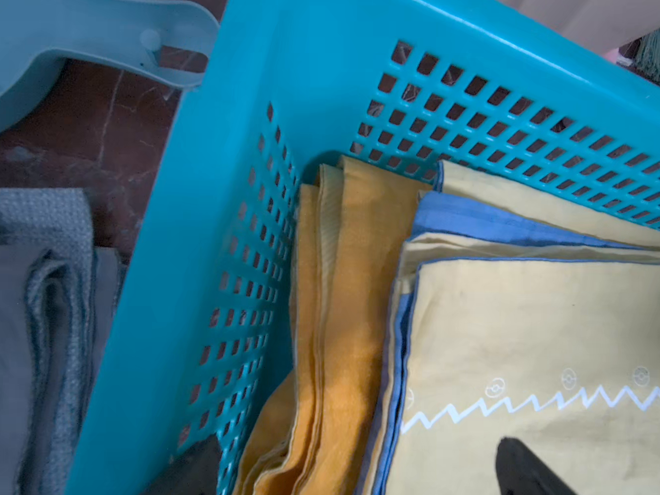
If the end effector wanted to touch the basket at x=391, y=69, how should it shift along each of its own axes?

1.4 cm right, 9.4 cm up and 8.2 cm forward

